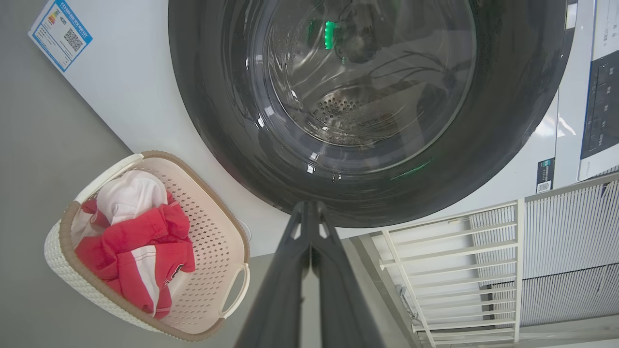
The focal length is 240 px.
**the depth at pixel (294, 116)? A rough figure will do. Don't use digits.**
Seventeen inches.

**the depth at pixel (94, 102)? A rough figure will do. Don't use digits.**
Seventeen inches.

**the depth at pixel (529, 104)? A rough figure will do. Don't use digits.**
Twelve inches.

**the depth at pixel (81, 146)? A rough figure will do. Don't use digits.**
Seventeen inches.

